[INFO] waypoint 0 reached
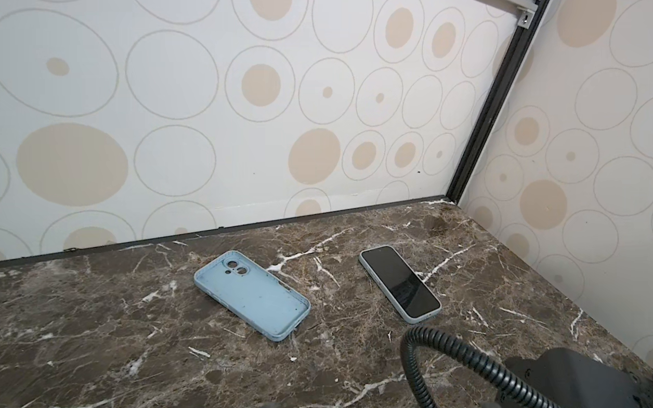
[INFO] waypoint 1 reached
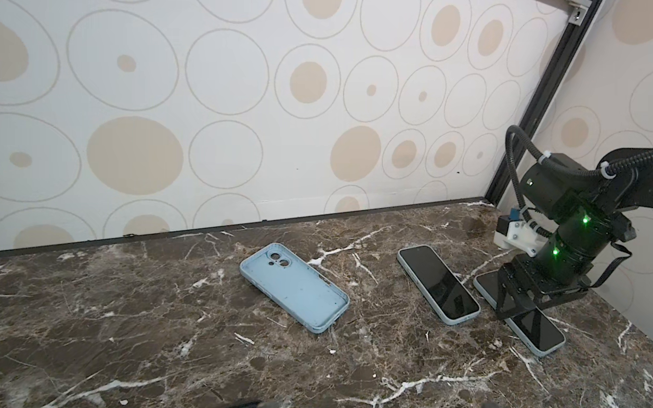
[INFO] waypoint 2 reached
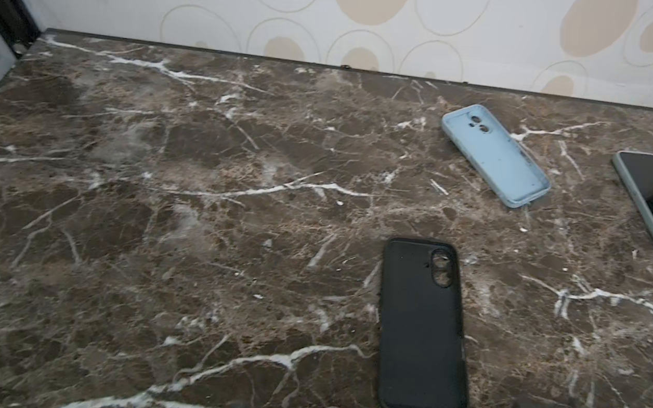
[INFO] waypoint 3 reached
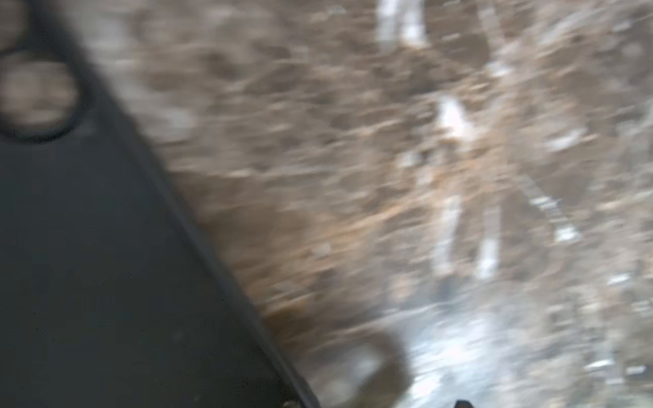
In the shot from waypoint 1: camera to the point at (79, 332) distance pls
I'd estimate 15.6 inches.
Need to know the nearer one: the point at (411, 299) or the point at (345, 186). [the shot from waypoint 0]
The point at (411, 299) is nearer the lens.
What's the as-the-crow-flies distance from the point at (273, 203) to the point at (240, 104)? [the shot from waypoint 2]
My estimate is 5.7 inches.
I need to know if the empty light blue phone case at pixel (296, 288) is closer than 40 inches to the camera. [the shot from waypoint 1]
yes
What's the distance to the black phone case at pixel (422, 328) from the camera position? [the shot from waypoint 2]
About 11.5 inches from the camera.
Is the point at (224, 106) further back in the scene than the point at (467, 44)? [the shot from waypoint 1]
no
